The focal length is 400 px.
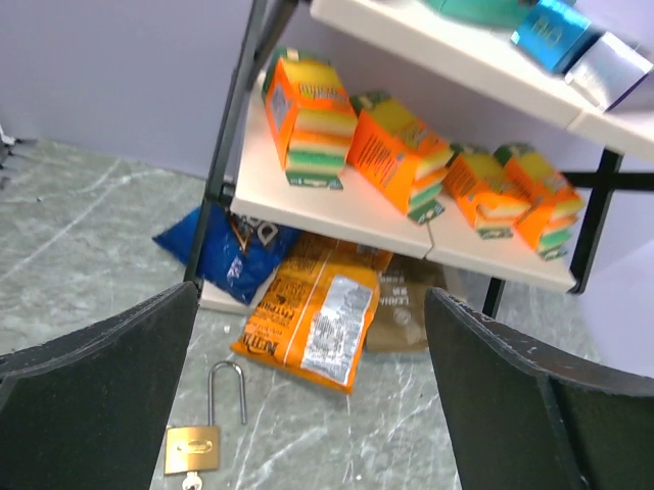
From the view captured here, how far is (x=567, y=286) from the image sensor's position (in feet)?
1.754

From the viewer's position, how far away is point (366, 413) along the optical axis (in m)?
0.561

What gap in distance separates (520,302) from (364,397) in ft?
1.501

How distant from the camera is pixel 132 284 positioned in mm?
538

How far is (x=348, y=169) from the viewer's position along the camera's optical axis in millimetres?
488

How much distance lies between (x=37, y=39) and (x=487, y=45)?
0.538 m

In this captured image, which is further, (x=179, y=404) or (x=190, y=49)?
(x=190, y=49)

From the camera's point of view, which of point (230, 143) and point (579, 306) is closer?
point (230, 143)

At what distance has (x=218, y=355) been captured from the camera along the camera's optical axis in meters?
0.527

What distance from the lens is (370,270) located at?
1.988ft

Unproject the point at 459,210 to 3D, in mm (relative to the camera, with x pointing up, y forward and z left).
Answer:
(49, 533, -178)

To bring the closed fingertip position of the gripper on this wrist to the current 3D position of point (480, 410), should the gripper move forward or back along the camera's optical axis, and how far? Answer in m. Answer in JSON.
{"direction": "back", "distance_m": 0.053}

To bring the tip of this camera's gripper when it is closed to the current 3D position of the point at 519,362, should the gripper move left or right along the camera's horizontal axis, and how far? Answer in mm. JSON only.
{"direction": "right", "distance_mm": 45}

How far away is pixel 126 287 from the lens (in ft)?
1.745

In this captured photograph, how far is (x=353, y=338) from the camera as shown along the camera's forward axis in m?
0.536

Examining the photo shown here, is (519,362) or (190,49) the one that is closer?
(519,362)

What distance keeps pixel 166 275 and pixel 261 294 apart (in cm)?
13.7

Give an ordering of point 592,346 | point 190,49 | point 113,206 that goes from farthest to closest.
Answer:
point 592,346 → point 113,206 → point 190,49

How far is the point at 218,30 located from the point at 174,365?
1.626 ft

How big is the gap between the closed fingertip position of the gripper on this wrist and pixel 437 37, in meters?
0.227

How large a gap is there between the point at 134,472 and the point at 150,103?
0.583m

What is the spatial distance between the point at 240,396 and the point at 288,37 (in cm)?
47.3

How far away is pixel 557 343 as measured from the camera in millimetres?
813

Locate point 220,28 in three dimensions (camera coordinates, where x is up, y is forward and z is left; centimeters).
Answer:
(27.7, 50.1, 13.3)

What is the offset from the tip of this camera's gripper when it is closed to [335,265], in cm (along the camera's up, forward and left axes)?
(-1.0, 44.9, -2.1)

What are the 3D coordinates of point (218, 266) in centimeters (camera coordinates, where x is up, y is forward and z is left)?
(-2.7, 55.2, 14.8)

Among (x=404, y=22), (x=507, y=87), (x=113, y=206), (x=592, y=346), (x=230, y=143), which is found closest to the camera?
(x=404, y=22)
